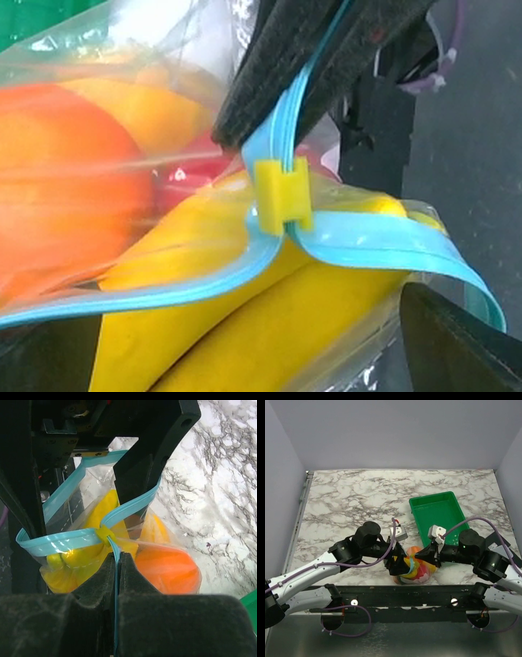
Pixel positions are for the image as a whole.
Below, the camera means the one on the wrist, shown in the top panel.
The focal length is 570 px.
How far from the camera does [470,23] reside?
532 millimetres

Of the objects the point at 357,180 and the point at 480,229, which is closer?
the point at 357,180

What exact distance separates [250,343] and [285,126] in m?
0.061

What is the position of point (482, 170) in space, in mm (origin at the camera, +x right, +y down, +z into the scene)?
(189, -22, 481)

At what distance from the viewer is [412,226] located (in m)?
0.114

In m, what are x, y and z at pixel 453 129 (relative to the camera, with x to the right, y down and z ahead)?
(0.164, -0.056, 0.481)

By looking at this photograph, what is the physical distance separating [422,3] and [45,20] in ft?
1.043

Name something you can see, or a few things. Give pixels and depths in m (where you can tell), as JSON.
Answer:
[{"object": "yellow slider", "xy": [281, 194], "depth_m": 0.105}, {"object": "orange fruit", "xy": [25, 194]}]

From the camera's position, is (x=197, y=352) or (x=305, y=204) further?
(x=197, y=352)

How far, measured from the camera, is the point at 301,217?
4.22 inches

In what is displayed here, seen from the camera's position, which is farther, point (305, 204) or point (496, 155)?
point (496, 155)

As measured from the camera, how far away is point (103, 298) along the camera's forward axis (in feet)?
0.355

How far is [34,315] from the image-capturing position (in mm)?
108

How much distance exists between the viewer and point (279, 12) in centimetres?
10.4

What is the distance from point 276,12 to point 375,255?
0.049 meters

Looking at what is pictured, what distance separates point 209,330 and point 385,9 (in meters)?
0.087

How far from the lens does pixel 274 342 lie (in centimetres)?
14.3

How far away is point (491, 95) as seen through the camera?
0.514 m
